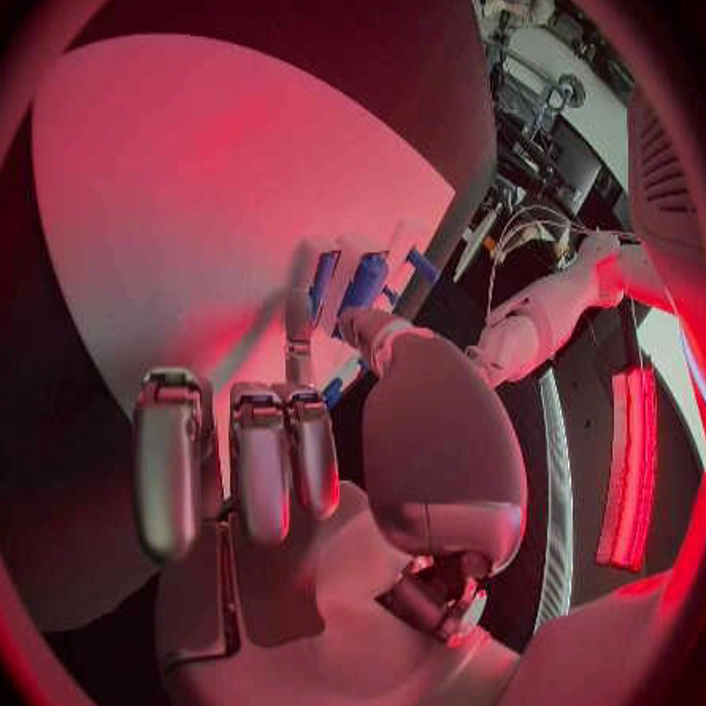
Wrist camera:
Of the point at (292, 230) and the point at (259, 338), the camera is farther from the point at (259, 338).
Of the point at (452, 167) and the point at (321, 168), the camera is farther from the point at (452, 167).
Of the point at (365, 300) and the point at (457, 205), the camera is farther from the point at (457, 205).
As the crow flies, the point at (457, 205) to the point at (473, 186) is 0.076 metres.
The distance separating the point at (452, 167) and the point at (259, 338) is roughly 0.273 metres.
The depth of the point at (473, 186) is 0.343 metres.
